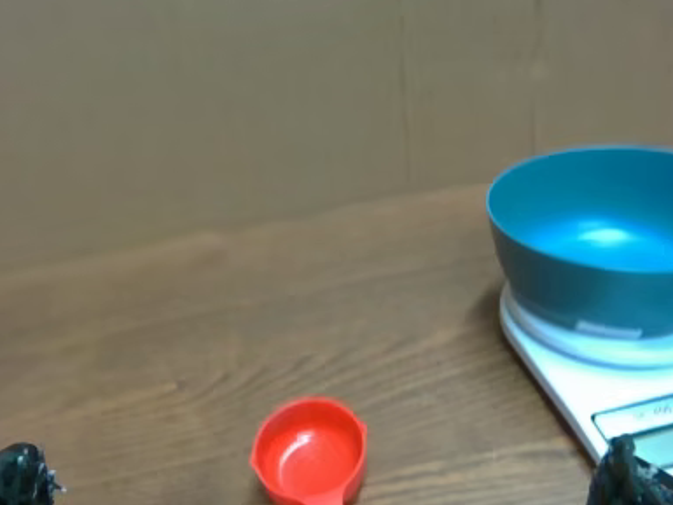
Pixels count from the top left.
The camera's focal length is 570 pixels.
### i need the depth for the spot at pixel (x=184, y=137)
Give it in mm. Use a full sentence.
Along the camera's viewing axis, the spot at pixel (x=184, y=137) is 588 mm out.

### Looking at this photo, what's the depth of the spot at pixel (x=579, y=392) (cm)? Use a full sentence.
In camera coordinates, the spot at pixel (x=579, y=392) has a depth of 33.3 cm.

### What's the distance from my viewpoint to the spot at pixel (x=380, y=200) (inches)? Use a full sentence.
From the lens, the spot at pixel (x=380, y=200) is about 25.6 in away.

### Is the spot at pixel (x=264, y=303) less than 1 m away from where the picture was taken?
yes

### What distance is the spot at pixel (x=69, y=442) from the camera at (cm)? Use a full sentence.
The camera is separated from the spot at pixel (x=69, y=442) by 37.9 cm.

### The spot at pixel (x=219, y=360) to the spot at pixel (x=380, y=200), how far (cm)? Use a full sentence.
Going straight from the spot at pixel (x=219, y=360) to the spot at pixel (x=380, y=200) covers 29.3 cm.

